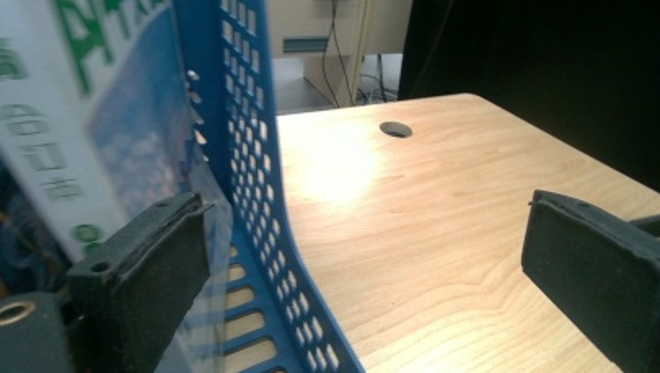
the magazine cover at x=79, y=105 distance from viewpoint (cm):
8.4
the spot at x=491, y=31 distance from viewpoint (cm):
150.0
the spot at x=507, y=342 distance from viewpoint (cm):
27.0
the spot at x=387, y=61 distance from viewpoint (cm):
199.5
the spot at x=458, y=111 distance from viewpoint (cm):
61.2
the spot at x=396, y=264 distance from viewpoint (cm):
32.0
